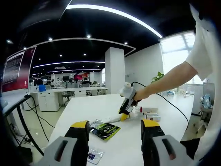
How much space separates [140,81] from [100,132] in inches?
127.66

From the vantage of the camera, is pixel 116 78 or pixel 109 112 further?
pixel 116 78

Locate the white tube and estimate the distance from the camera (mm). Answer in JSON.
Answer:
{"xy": [111, 120], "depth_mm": 376}

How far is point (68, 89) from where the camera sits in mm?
2323

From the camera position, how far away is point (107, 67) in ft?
10.732

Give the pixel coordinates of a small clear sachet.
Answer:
(94, 155)

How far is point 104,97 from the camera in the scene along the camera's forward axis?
102.3 centimetres

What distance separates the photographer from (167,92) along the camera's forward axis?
34.65 inches

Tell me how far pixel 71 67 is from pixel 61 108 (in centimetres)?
407.3

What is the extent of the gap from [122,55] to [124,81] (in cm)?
120.2

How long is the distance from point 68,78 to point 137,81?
4.570 meters

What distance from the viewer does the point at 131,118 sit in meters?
0.380

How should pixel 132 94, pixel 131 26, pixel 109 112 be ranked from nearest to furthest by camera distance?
pixel 132 94 < pixel 109 112 < pixel 131 26

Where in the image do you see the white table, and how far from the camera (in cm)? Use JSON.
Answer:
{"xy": [103, 107], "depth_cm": 59.2}

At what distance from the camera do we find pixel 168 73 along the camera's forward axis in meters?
0.246

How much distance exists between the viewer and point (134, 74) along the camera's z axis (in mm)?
3561

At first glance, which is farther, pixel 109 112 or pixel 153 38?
pixel 153 38

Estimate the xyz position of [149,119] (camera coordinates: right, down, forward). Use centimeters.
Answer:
(18.9, 16.5, 31.9)

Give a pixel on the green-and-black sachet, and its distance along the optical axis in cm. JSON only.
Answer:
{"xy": [105, 131], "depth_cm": 27.0}

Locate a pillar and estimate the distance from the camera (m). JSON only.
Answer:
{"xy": [114, 71], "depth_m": 3.012}

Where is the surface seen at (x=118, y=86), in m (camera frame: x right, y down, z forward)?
(0.214, -0.041, 3.111)

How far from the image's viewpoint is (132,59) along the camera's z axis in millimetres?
3622
